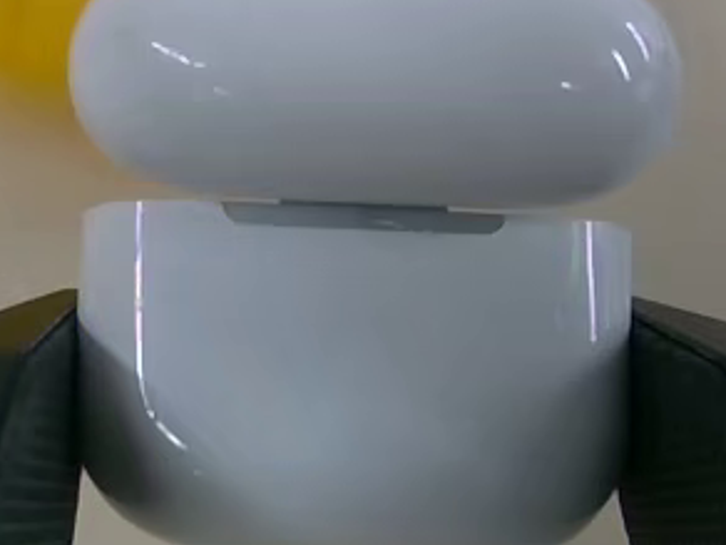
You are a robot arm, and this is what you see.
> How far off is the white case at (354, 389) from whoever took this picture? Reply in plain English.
The white case at (354, 389) lies at roughly 8.4 cm from the camera.
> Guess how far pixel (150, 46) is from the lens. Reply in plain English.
In camera coordinates, pixel (150, 46) has a depth of 7.9 cm.
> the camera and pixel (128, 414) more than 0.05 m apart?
yep
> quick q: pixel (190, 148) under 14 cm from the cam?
yep
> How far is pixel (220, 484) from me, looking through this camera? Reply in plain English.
Measured from the camera, pixel (220, 484) is 8.3 cm away.
